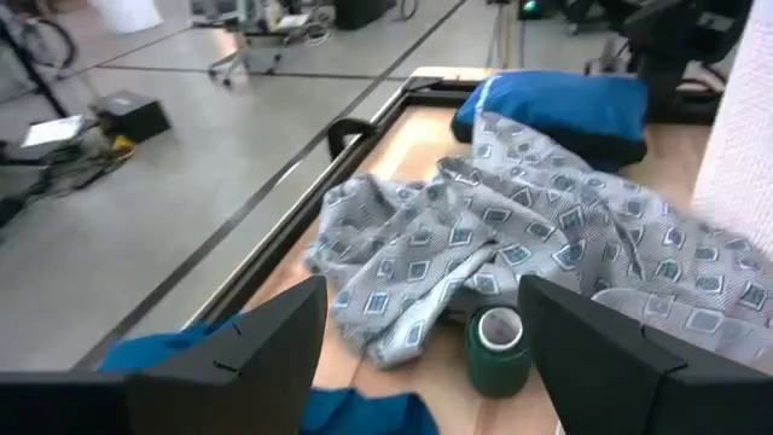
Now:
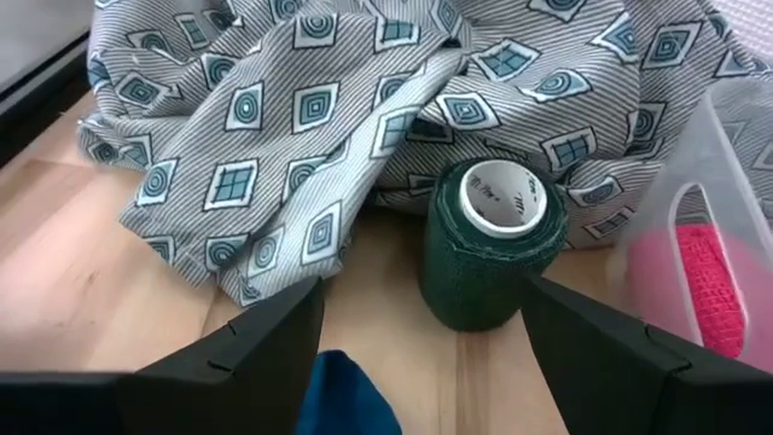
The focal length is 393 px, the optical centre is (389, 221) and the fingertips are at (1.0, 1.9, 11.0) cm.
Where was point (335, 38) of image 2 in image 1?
[429, 240]
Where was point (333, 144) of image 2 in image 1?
[424, 290]
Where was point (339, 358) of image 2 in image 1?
[415, 399]
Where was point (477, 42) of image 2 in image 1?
[503, 242]
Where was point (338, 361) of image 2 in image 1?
[415, 400]
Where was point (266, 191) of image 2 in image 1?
[392, 308]
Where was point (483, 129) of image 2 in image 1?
[493, 294]
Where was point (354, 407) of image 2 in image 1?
[419, 424]
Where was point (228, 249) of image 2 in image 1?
[372, 334]
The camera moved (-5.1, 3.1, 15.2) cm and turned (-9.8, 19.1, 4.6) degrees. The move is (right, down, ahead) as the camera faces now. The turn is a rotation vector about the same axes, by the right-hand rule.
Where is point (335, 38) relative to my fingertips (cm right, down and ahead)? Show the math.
In image 1: (429, 240)
Lens distortion: small
Without the rotation = (429, 240) rotated by (9.8, -19.1, -4.6) degrees = (294, 174)
Parallax in y = 174 - 38 = 136 px
Pixels from centre = 174 - 221 = -47 px
Depth = (focal length · move down - pixels from centre · move ahead) / parallax = (393 · 3.1 - (-47) · 15.2) / 136 = (1218.3 - (-714.4)) / 136 = 1932.7 / 136 = 14.2 cm
Right of the camera = (x - centre x) · depth / focal length = (335 - 389) · 14.2 / 393 = -2.0 cm
Down from the camera = (y - centre y) · depth / focal length = (38 - 221) · 14.2 / 393 = -6.6 cm
From the fingertips = (right, down, depth) - fingertips = (-2.0, -6.6, 14.2) - (1.0, 1.9, 11.0) = (-3.0, -8.5, 3.2) cm
If I closed now, would that point be between the fingertips? no
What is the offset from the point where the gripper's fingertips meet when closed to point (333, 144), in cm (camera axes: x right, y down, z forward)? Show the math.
In image 1: (424, 290)
Lens distortion: small
Without the rotation = (424, 290) rotated by (9.8, -19.1, -4.6) degrees = (294, 225)
Parallax in y = 225 - 144 = 81 px
Pixels from centre = 225 - 221 = 4 px
Depth = (focal length · move down - pixels from centre · move ahead) / parallax = (393 · 3.1 - 4 · 15.2) / 81 = (1218.3 - 60.8) / 81 = 1157.5 / 81 = 14.3 cm
Right of the camera = (x - centre x) · depth / focal length = (333 - 389) · 14.3 / 393 = -2.0 cm
Down from the camera = (y - centre y) · depth / focal length = (144 - 221) · 14.3 / 393 = -2.8 cm
From the fingertips = (right, down, depth) - fingertips = (-2.0, -2.8, 14.3) - (1.0, 1.9, 11.0) = (-3.0, -4.7, 3.3) cm
If I closed now, would that point be between the fingertips? no
